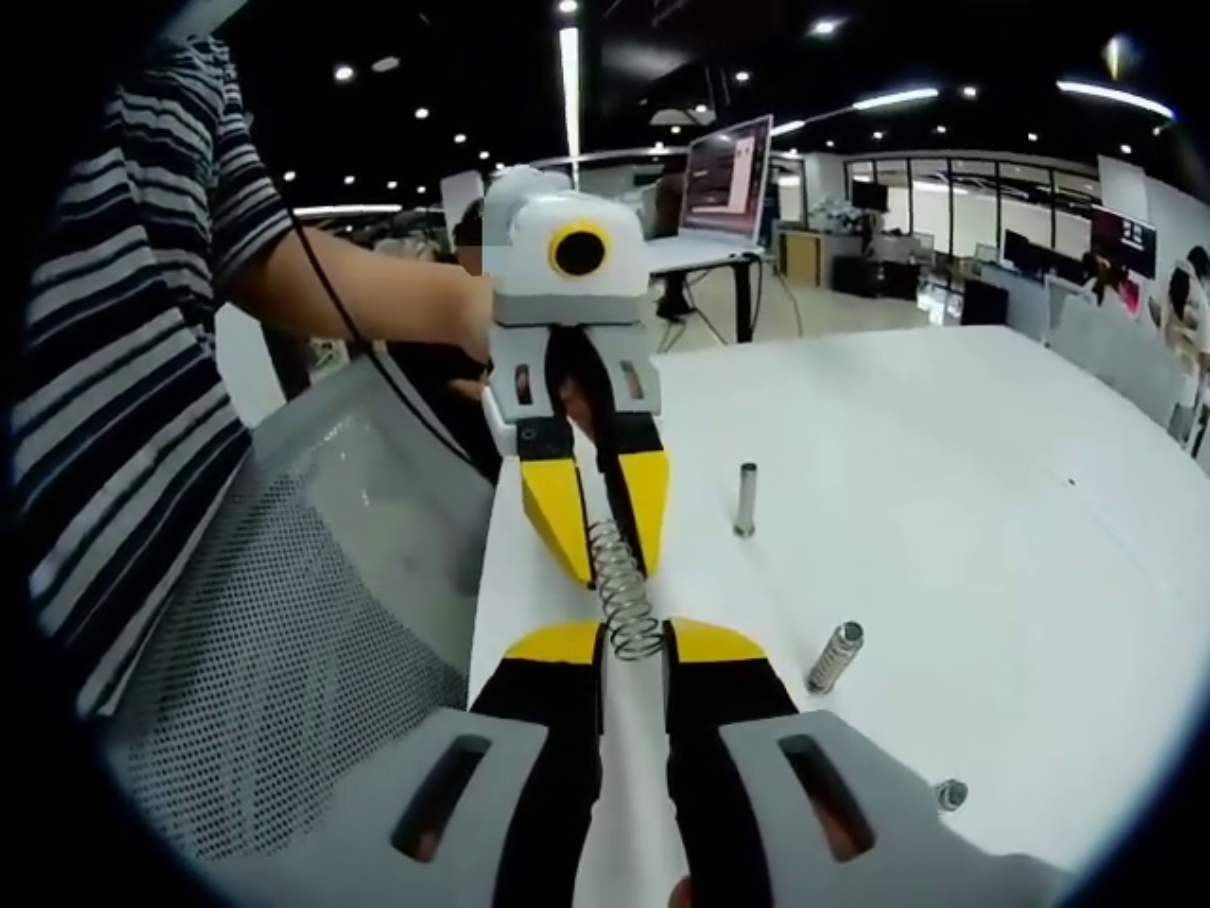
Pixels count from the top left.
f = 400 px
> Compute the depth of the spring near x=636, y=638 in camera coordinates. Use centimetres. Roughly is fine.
Its depth is about 12 cm.
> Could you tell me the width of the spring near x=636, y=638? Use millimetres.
Probably around 16 mm.
